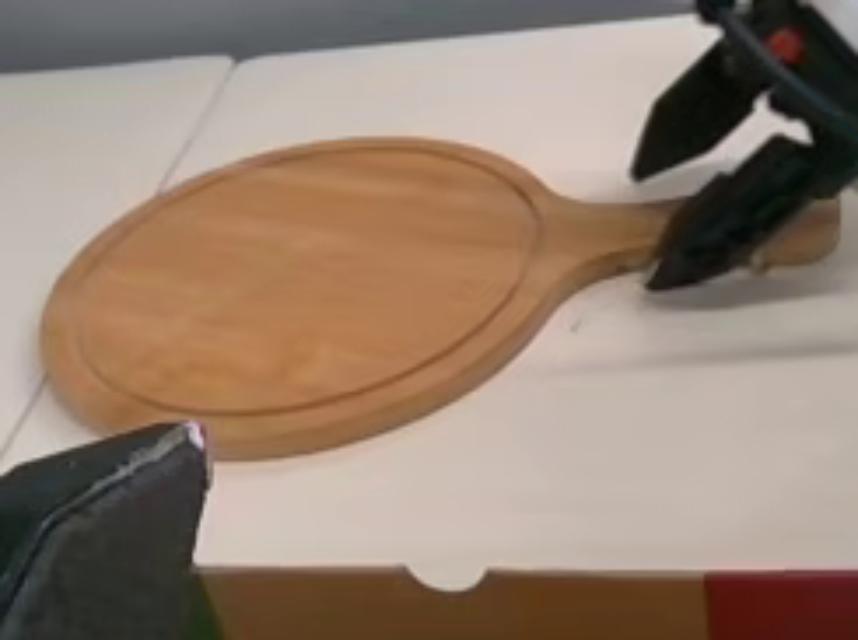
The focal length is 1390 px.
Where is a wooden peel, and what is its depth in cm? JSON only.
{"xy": [306, 299], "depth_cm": 51.1}
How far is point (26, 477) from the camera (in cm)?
8.5
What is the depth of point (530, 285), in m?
0.493
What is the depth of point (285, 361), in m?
0.479
